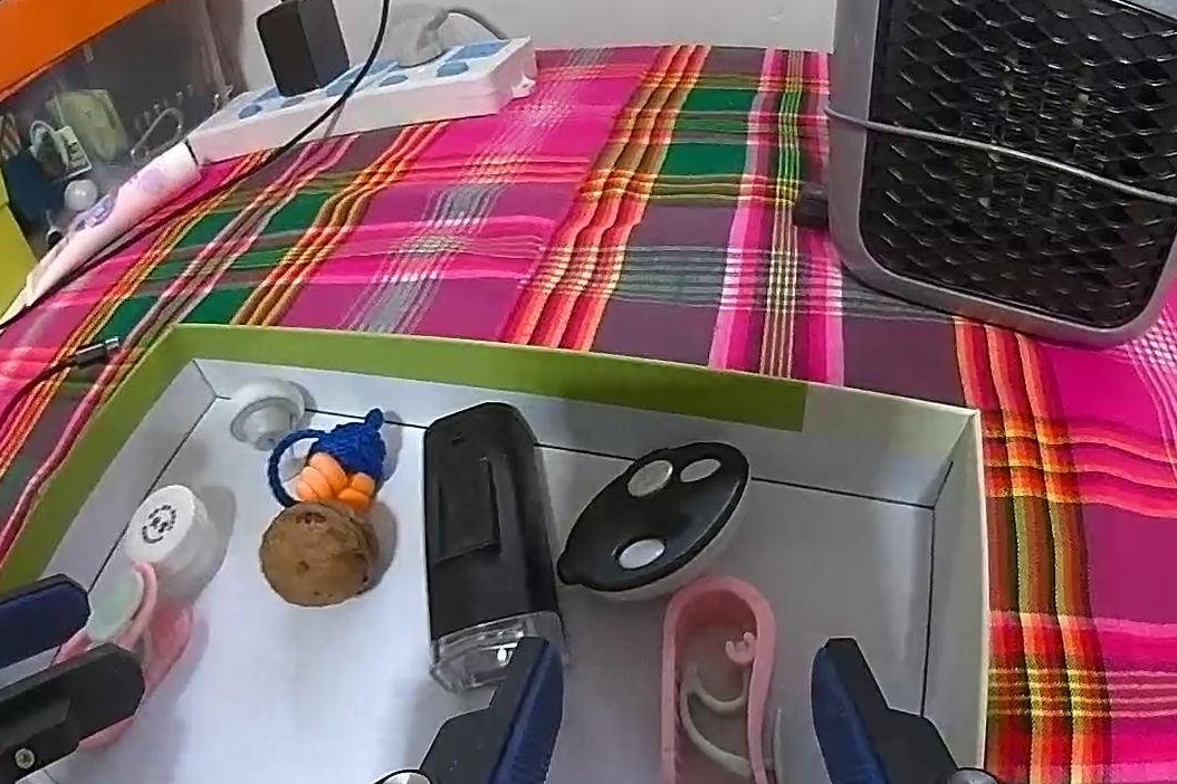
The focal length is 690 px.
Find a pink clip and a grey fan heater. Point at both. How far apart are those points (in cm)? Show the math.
Pink clip: pixel (719, 613), depth ≈ 13.4 cm
Grey fan heater: pixel (1035, 74), depth ≈ 13.4 cm
Offset in the image plane ≈ 15.3 cm
Depth offset = 13.4 − 13.4 = 0.0 cm
Straight-line distance = √(offset in the image plane² + depth offset²) = √(15.3² + 0.0²) = 15.3 cm
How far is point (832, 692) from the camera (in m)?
0.102
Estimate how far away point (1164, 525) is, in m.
0.157
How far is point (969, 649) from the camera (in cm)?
11.2
